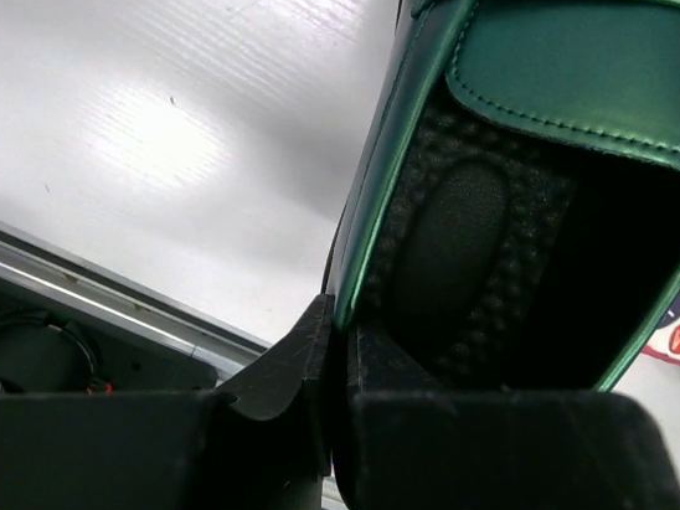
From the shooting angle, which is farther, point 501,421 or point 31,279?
point 31,279

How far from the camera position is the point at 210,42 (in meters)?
0.24

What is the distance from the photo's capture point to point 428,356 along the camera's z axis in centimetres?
17.7

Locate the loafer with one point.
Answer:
[560, 61]

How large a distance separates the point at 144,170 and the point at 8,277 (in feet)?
0.35

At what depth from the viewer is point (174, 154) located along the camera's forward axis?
0.27 m

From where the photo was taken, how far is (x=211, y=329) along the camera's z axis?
309 millimetres

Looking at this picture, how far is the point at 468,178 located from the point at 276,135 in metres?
0.13

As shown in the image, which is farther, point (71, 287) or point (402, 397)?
point (71, 287)

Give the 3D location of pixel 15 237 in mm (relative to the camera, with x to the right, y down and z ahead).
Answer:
(-183, -10, 281)

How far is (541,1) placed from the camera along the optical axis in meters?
0.10

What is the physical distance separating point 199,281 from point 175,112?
0.10 m

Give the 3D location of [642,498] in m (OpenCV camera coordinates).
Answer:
(0.019, 0.015, 0.029)

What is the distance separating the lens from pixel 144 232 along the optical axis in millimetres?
282

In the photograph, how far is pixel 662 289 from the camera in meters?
0.12

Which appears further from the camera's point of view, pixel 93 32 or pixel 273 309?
pixel 273 309

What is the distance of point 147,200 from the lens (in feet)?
0.90

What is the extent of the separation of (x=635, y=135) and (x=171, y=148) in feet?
0.76
